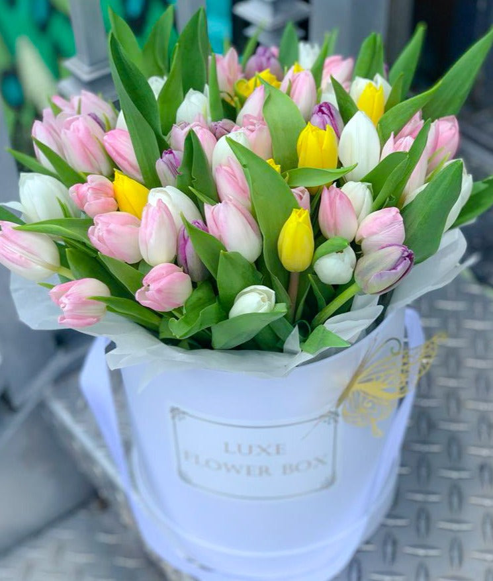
1. Estimate the distance between the camera and the white tissue paper wrap. I need it in centimetres.
Approx. 99.8 centimetres
2. Say the depth of the yellow tulip at pixel [296, 241]. I need it in centimetres.
Approx. 95.0 centimetres
3. Edge to edge, how wide is the tulip stem at pixel [293, 293] in centimetres?
Approx. 0.8 centimetres
4. How broad is the pink tulip at pixel [157, 234] in centimetres?
Approx. 3.1 centimetres
5. Compared to 2 centimetres, is the white tulip at pixel [359, 146] wider? (yes/no)
Yes
